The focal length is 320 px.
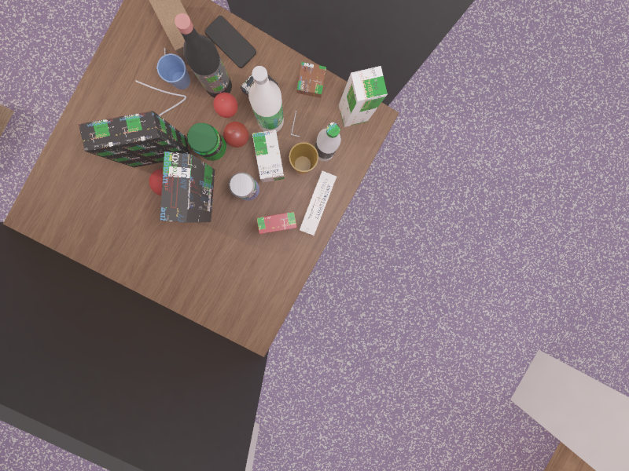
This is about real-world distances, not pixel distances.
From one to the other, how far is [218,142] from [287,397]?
142.0 centimetres

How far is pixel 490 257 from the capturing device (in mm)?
1764

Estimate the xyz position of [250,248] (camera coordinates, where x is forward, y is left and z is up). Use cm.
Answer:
(96.1, 18.9, -3.8)

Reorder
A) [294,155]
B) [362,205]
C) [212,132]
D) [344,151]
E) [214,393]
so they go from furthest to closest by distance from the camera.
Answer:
[362,205] → [344,151] → [294,155] → [212,132] → [214,393]

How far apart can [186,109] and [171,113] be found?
0.044m

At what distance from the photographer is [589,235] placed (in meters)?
1.793

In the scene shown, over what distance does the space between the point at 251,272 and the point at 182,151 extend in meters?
0.386

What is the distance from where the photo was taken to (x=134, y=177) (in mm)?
931

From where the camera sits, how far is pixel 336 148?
82.3cm

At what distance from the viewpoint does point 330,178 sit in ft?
3.040

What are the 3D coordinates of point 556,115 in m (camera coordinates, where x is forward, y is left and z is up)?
(1.750, -1.302, 0.646)

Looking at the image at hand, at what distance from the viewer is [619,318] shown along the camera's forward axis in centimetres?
182.7

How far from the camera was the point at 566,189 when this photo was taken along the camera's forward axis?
177.3 cm

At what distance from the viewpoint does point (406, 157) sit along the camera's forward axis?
171.1 cm

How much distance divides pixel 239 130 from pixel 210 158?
0.364ft

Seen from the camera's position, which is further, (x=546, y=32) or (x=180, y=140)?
(x=546, y=32)

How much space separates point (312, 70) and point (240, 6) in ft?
2.610

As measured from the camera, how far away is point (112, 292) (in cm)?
87.1

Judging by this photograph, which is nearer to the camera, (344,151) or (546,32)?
(344,151)

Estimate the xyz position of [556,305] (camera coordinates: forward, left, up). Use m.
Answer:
(1.800, -1.340, -0.390)

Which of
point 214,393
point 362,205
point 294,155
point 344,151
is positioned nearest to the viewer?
point 214,393

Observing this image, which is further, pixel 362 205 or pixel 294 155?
pixel 362 205

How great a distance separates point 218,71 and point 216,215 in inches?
15.01
